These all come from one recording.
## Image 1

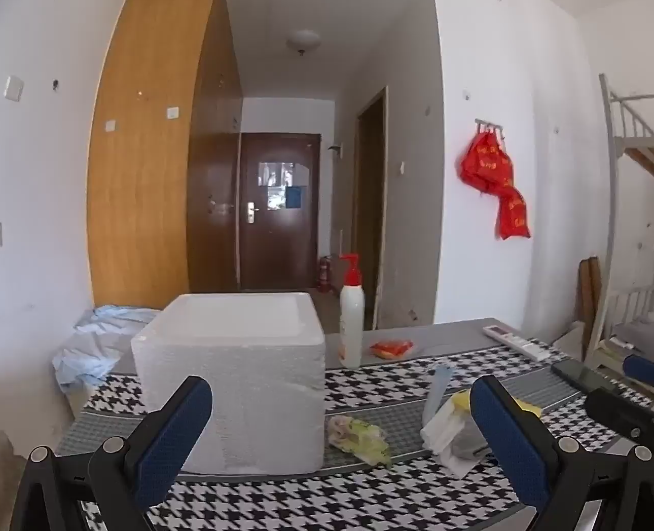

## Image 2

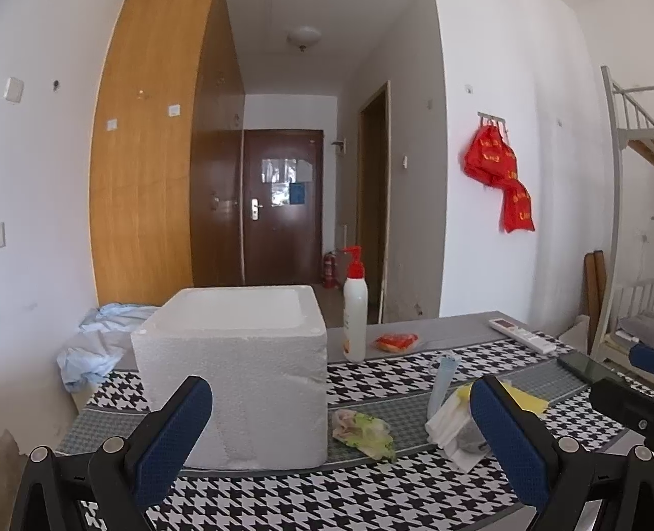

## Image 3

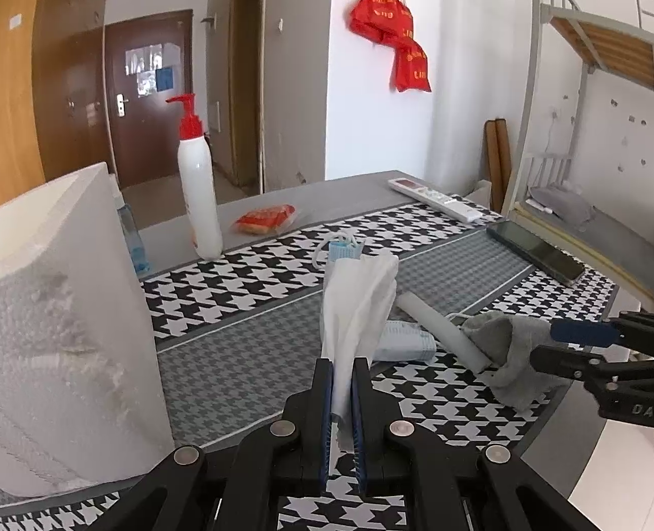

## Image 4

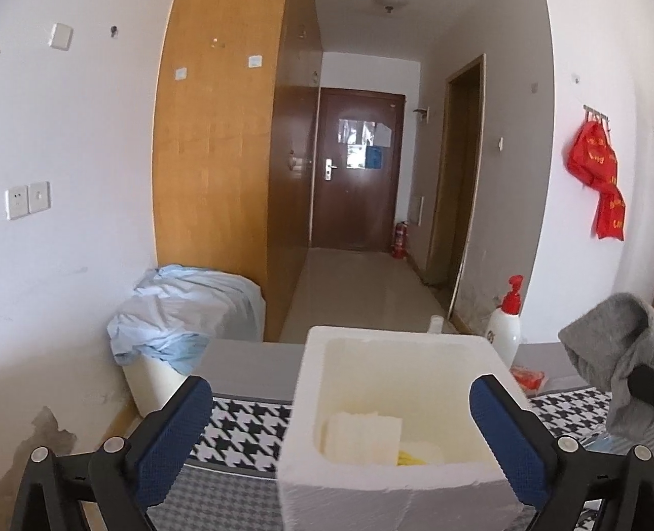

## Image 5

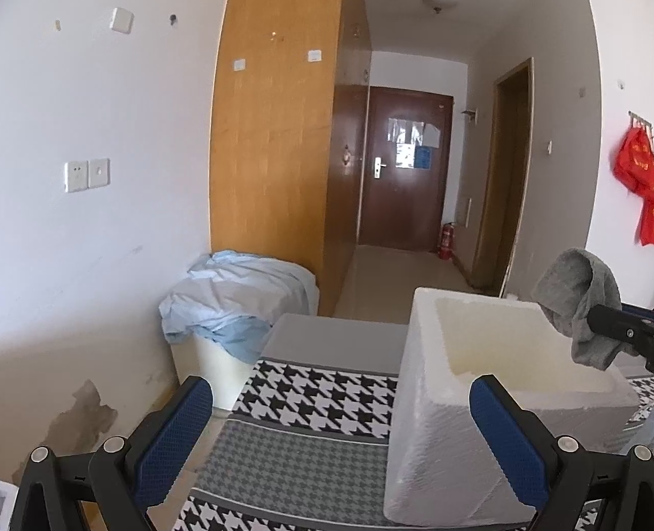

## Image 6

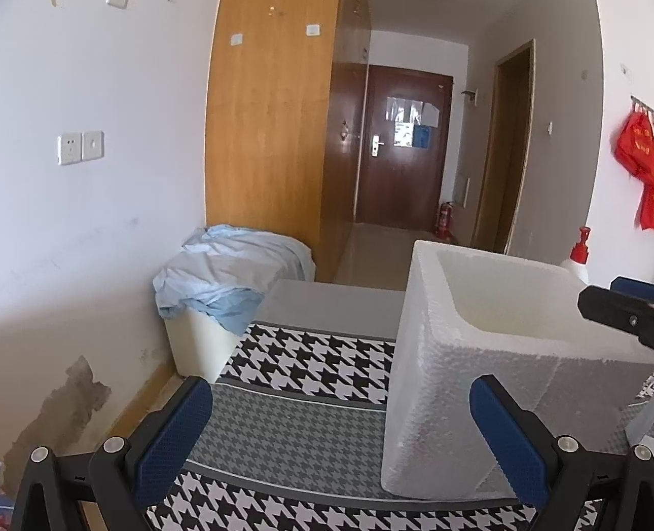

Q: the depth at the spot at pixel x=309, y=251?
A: 145.4 centimeters.
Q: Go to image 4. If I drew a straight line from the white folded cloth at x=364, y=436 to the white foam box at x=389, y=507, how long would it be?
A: 11.4 centimeters.
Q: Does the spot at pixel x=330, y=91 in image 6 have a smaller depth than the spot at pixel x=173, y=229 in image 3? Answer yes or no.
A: No.
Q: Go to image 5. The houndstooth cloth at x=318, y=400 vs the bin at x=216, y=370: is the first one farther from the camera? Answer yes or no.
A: No.
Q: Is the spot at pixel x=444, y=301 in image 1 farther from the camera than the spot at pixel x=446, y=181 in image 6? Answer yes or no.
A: No.
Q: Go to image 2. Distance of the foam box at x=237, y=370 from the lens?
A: 24.7 centimeters.
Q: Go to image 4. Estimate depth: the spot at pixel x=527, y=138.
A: 130.5 centimeters.
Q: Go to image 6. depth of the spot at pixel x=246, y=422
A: 27.0 centimeters.
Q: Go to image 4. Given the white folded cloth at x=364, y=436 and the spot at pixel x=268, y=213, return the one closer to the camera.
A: The white folded cloth at x=364, y=436.
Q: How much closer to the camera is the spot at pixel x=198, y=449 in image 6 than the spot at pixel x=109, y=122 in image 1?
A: 95.1 centimeters.
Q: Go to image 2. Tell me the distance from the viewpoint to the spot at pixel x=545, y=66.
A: 144.3 centimeters.
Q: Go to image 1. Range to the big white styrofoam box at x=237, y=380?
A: 24.8 centimeters.
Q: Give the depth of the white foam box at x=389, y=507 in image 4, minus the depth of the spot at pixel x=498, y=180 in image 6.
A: -232.6 centimeters.
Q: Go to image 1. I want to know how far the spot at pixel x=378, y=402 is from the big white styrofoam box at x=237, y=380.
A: 25.4 centimeters.
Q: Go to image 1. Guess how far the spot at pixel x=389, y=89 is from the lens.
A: 208.4 centimeters.
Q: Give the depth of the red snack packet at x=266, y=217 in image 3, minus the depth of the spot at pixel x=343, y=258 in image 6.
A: -236.3 centimeters.
